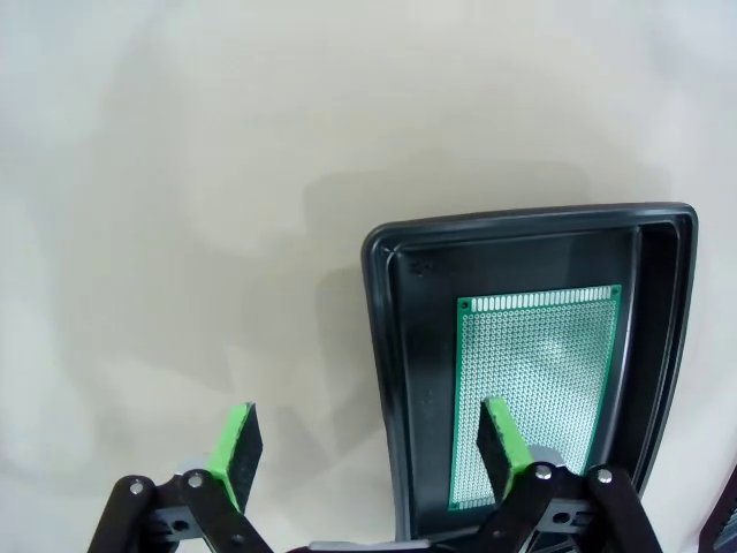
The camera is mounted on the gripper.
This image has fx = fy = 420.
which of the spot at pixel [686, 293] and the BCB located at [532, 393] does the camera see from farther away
The BCB located at [532, 393]
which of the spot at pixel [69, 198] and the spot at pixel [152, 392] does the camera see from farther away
The spot at pixel [152, 392]
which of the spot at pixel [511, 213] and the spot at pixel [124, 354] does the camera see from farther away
The spot at pixel [124, 354]
